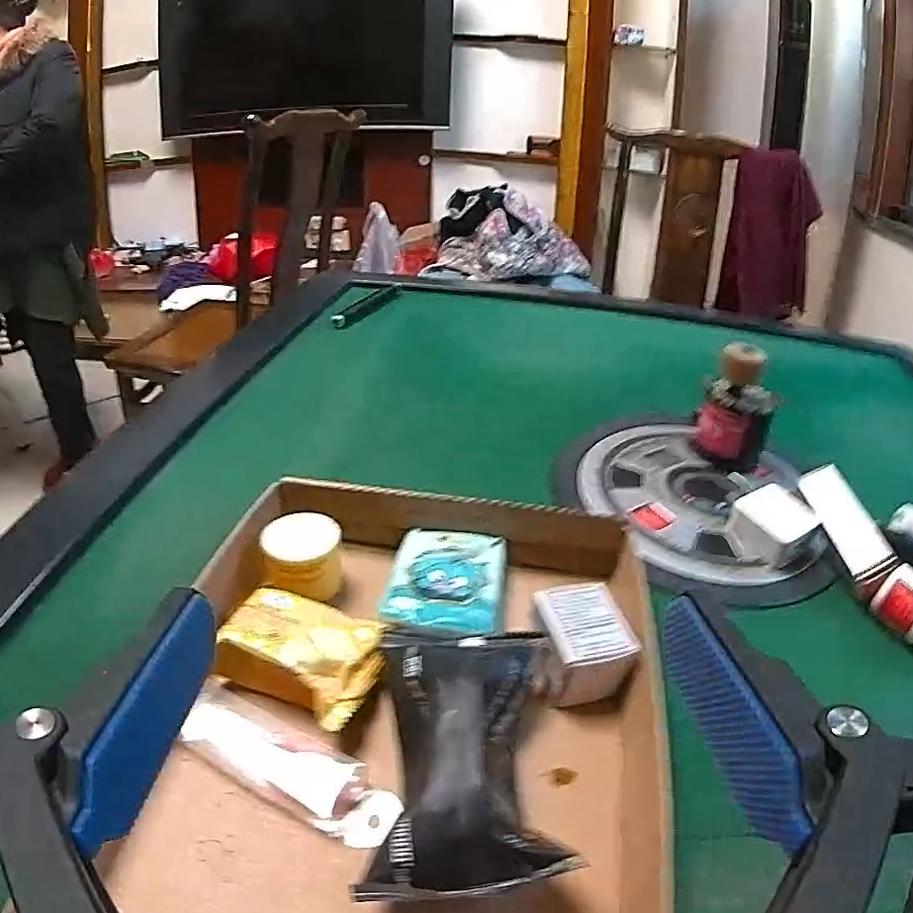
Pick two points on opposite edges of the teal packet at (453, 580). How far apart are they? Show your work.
Physical span ≈ 5.8 cm
Opposite edges: (390, 572), (505, 588)
Span in the image = √((505 - 390)² + (588 - 572)²) = 116 px
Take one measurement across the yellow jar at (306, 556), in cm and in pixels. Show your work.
Physical span ≈ 4.2 cm
Opposite edges: (260, 558), (343, 555)
Span in the image = √((343 - 260)² + (558 - 555)²) = 83 px
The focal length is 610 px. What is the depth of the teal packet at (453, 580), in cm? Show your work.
Distance from the camera = focal length · physical span / span in the image = 610 · 5.8 / 116 = 30.5 cm
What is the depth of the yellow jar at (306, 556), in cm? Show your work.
Distance from the camera = focal length · physical span / span in the image = 610 · 4.2 / 83 = 30.9 cm
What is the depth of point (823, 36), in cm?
136.7
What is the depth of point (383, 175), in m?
2.272
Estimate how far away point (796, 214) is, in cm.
114.2
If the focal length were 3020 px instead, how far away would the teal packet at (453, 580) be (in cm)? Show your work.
Distance from the camera = focal length · physical span / span in the image = 3020 · 5.8 / 116 = 151.0 cm
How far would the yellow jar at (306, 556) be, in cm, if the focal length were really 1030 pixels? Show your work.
Distance from the camera = focal length · physical span / span in the image = 1030 · 4.2 / 83 = 52.1 cm
